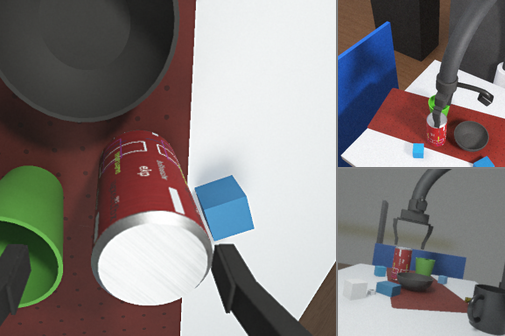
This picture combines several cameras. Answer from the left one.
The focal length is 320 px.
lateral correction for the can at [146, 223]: Right
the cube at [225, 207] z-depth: 26.1cm
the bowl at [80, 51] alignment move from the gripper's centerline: 2.9cm to the left, 8.3cm up
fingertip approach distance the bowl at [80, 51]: 12.1cm
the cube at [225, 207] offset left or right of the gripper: 8.4cm to the right
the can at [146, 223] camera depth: 15.7cm
